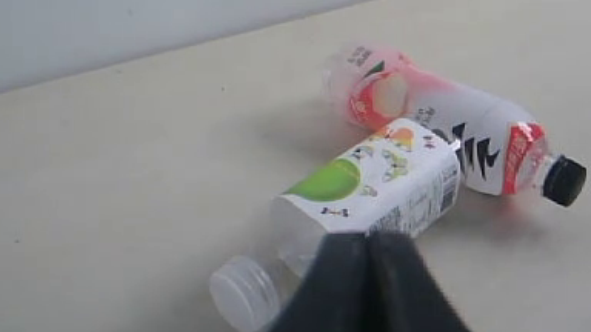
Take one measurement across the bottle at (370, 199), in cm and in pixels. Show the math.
Real span ≈ 17.8 cm
Opposite edges: (216, 302), (456, 143)
Span in pixels = √((456 − 216)² + (302 − 143)²) = 288 px
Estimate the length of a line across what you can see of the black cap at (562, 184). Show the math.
Real span ≈ 2.9 cm
Opposite edges: (554, 201), (574, 162)
Span in pixels = √((574 − 554)² + (201 − 162)²) = 44 px
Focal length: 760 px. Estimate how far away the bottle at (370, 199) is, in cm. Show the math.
Depth = focal length × real span ÷ span in pixels = 760 × 17.8 ÷ 288 = 47.0 cm
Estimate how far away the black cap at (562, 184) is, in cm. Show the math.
Depth = focal length × real span ÷ span in pixels = 760 × 2.9 ÷ 44 = 50.1 cm
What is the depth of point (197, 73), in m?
0.650
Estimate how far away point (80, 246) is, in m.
0.487
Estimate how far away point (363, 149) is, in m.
0.481
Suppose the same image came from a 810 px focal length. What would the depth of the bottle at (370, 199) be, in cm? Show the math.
Depth = focal length × real span ÷ span in pixels = 810 × 17.8 ÷ 288 = 50.1 cm
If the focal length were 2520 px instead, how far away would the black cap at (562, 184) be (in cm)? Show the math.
Depth = focal length × real span ÷ span in pixels = 2520 × 2.9 ÷ 44 = 166.1 cm
